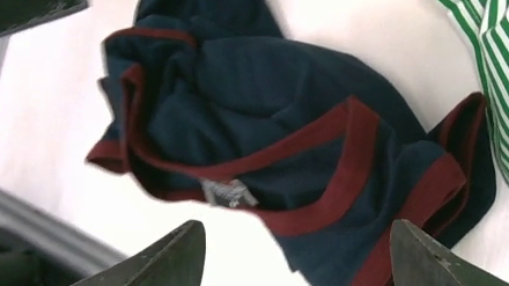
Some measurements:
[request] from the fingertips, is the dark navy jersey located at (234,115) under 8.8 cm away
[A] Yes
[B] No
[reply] [B] No
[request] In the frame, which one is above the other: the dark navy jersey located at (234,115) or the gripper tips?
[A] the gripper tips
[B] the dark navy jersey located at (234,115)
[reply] [B] the dark navy jersey located at (234,115)
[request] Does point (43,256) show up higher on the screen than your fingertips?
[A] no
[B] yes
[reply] [A] no
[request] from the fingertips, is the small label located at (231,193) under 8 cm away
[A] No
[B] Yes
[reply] [A] No
